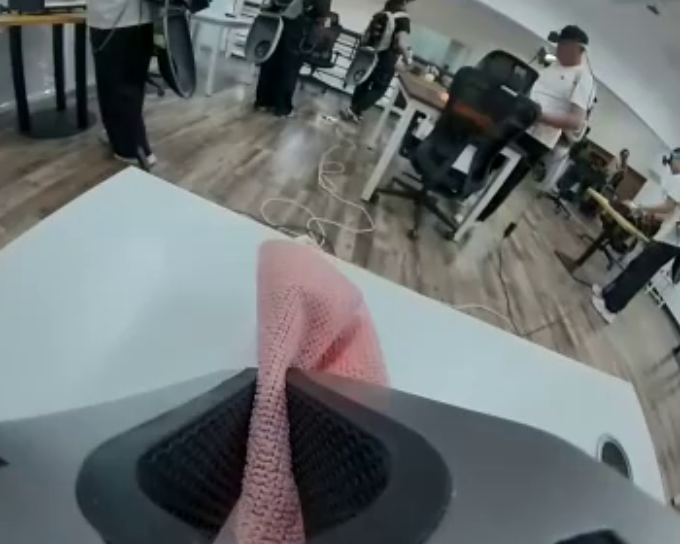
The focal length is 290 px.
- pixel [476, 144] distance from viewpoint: 1517mm
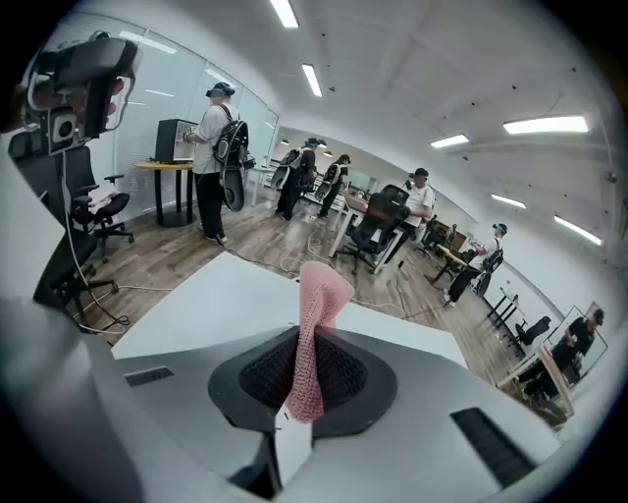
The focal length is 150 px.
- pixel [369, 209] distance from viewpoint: 1597mm
